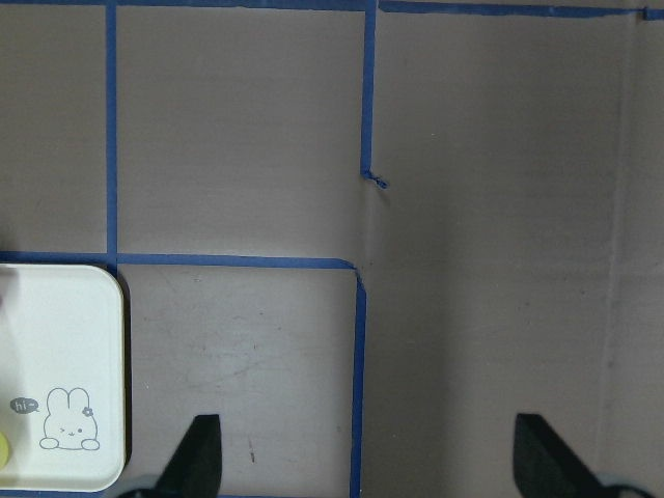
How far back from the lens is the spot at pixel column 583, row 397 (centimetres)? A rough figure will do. The camera is 47 cm from the spot at pixel column 583, row 397.
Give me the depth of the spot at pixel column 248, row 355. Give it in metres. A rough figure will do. Depth: 0.47 m.
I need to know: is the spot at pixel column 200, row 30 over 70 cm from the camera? nope
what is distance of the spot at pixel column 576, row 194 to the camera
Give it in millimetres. Close to 458 mm.
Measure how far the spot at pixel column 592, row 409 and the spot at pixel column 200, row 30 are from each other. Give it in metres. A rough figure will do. My estimate is 0.53 m.
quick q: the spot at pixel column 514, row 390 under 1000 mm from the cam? yep
